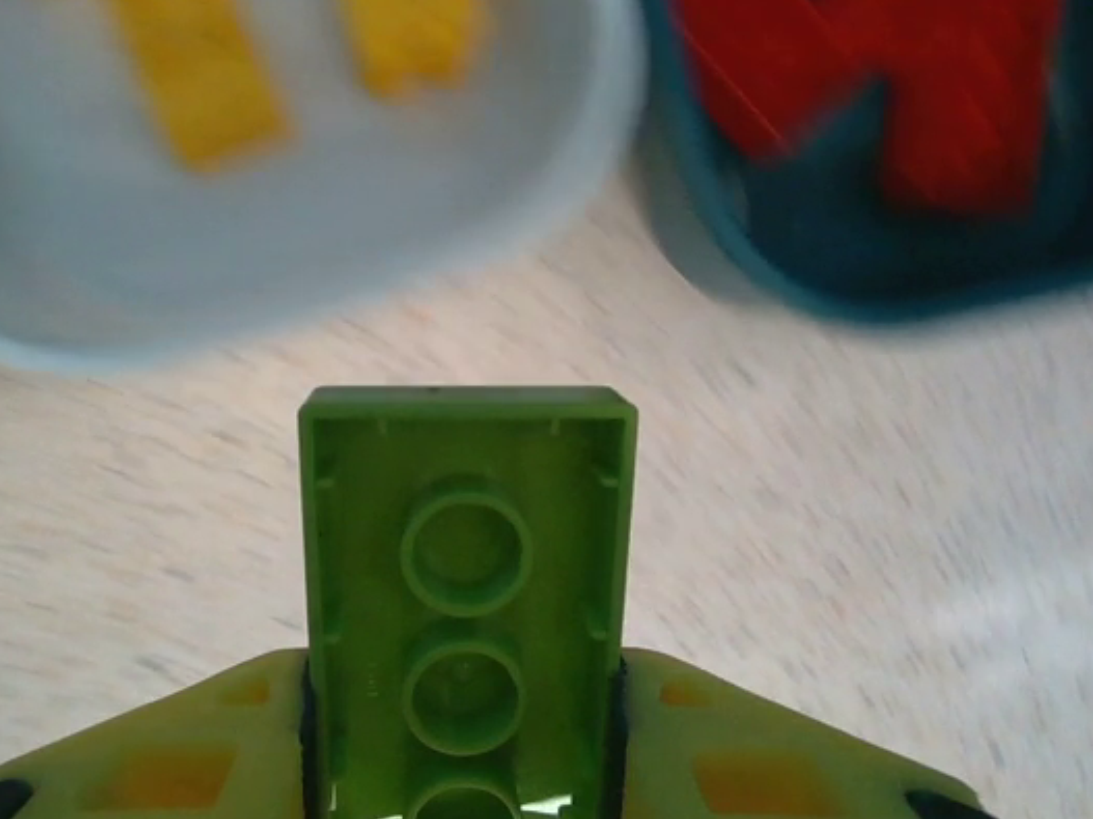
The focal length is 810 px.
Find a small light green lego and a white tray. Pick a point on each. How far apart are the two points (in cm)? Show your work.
Small light green lego: pixel (467, 513), depth ≈ 7.9 cm
White tray: pixel (3, 187), depth ≈ 20.9 cm
Difference across the image ≈ 13.6 cm
Depth difference = 20.9 - 7.9 = 13.0 cm
Total distance = √(difference across the image² + depth difference²) = √(13.6² + 13.0²) = 18.8 cm
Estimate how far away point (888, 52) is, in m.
0.219
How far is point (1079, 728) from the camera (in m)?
0.249
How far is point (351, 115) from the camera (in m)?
0.226
